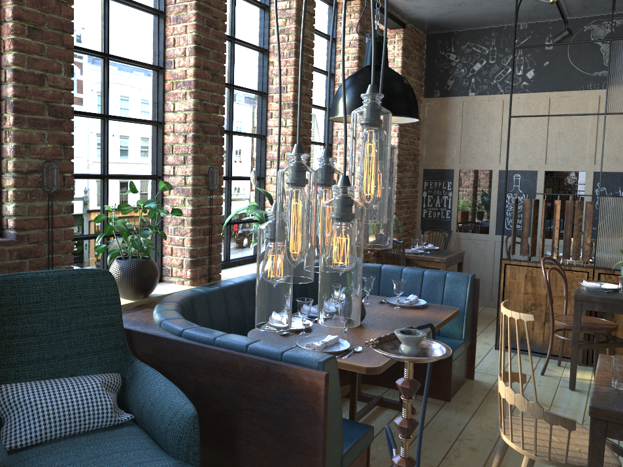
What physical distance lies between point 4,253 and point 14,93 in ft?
2.28

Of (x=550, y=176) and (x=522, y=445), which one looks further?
(x=550, y=176)

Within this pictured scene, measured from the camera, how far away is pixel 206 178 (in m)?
3.61

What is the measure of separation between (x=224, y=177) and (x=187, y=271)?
916mm

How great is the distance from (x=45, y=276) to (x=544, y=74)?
19.8ft

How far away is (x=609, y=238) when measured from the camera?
4.93 meters

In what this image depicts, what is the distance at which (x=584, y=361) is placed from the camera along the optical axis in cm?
507

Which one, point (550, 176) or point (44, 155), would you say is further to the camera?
point (550, 176)

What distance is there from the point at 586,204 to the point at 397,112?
2595 millimetres

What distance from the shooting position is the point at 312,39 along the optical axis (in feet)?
15.4

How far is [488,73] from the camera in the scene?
22.8ft

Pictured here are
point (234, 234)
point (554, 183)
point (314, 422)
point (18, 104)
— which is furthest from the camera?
point (554, 183)

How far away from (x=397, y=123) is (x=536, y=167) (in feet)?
12.4

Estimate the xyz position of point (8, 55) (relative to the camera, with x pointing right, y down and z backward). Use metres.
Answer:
(-1.32, -0.78, -2.39)

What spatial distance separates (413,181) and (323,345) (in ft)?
15.2

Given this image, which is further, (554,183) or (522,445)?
(554,183)

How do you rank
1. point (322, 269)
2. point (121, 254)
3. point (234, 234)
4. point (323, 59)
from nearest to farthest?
point (322, 269)
point (121, 254)
point (234, 234)
point (323, 59)

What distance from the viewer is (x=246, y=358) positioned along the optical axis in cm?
236

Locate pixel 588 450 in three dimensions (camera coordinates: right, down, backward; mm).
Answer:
(1123, 883, -2472)

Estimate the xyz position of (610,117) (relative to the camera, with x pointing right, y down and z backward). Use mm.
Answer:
(3176, -1237, -6399)

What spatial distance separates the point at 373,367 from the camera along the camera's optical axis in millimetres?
2695

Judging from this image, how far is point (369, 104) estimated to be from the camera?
1.11m

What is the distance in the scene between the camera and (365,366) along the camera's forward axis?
2697 millimetres
